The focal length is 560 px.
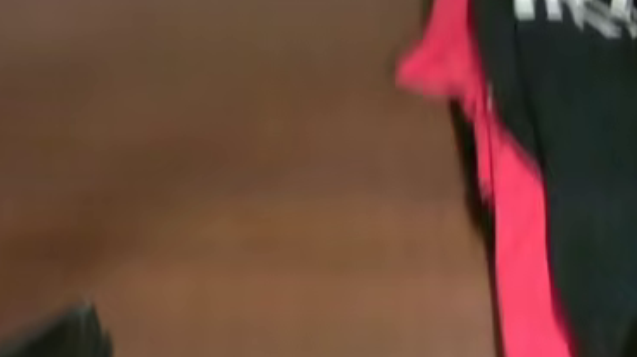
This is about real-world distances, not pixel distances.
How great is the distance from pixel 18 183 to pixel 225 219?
17.0cm

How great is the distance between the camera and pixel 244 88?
0.518m

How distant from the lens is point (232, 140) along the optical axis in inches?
19.23

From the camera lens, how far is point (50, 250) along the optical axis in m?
0.439

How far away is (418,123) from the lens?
1.637 ft

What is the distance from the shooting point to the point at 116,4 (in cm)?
57.2

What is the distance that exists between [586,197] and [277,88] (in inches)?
11.09

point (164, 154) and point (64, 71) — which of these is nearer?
point (164, 154)

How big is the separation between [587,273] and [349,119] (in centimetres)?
23.0

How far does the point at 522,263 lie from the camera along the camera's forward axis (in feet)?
1.363

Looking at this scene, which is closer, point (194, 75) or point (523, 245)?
point (523, 245)

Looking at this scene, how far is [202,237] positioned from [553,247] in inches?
10.47

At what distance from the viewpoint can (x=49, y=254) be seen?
1.436 ft

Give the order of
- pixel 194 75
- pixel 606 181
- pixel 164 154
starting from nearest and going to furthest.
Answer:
1. pixel 606 181
2. pixel 164 154
3. pixel 194 75

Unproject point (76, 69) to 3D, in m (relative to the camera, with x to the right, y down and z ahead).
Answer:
(-0.222, -0.102, 0.529)

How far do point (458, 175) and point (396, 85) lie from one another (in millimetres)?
109

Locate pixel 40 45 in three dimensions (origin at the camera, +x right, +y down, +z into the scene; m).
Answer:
(-0.263, -0.128, 0.544)

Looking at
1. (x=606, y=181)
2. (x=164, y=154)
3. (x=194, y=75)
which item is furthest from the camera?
(x=194, y=75)

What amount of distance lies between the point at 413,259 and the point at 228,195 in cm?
15.6

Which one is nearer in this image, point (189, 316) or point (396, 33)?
point (189, 316)

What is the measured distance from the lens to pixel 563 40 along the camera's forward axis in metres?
0.497

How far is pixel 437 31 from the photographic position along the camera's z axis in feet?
1.714

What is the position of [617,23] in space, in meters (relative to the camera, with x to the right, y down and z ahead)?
(0.301, -0.156, 0.529)
